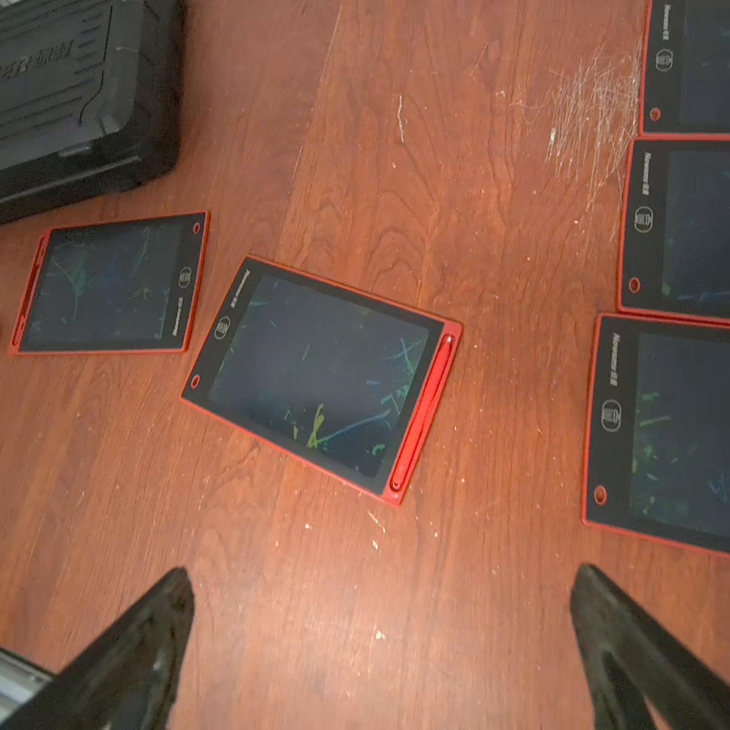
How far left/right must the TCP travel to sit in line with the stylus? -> Around 2.7 cm right.
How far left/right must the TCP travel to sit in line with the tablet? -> Around 5.9 cm left.
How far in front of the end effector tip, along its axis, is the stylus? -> It's 20.7 cm.
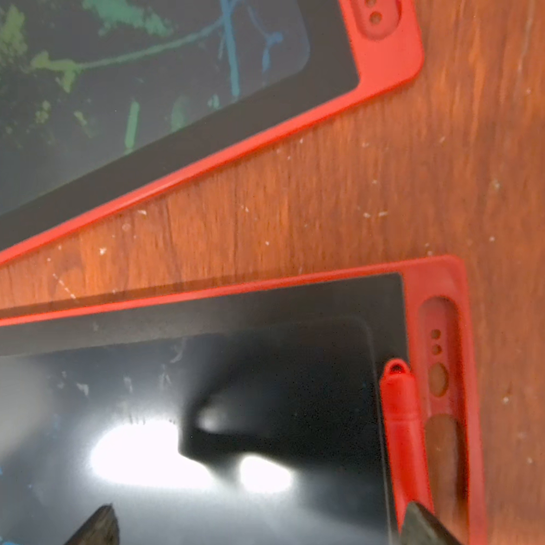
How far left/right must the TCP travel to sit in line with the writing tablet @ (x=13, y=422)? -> Around 8.6 cm left.
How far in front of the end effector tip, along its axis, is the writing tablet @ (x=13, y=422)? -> It's 3.3 cm.
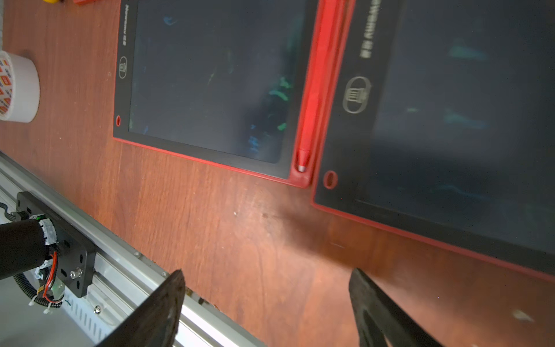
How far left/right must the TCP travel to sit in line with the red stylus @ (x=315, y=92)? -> Around 2.9 cm right.
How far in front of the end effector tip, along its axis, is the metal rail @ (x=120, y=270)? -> It's 9.0 cm.
